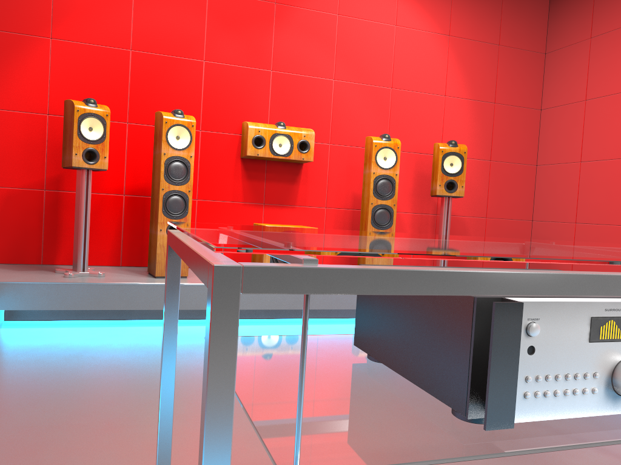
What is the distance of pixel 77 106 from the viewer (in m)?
3.09

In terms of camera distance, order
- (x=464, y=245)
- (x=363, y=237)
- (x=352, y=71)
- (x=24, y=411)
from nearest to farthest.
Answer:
(x=464, y=245), (x=363, y=237), (x=24, y=411), (x=352, y=71)

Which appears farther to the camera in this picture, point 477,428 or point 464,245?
point 464,245

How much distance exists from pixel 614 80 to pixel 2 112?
4376 millimetres

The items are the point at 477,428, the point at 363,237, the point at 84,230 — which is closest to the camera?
the point at 477,428

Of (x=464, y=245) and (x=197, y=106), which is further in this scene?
(x=197, y=106)

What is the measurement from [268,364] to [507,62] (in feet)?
15.0

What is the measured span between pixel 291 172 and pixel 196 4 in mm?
1372

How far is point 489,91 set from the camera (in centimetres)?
465

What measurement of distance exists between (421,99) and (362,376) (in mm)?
3948

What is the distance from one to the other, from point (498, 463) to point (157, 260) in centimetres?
231

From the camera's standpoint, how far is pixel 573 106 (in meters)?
4.48

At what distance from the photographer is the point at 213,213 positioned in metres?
3.95

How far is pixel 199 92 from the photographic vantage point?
3.86 m

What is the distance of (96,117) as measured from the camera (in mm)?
3151

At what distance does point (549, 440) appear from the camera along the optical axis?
24.1 inches

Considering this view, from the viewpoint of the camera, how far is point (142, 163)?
3.77 m

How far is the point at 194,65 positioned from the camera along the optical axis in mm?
3838

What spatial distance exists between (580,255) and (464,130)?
4153 millimetres

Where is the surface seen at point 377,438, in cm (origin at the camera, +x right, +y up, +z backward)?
(7, -23, -59)

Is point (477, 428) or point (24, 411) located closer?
point (477, 428)

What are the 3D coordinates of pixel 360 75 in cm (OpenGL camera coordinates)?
(40, 124, -425)

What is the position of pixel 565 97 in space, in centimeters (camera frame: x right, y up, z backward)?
(217, 115, -457)
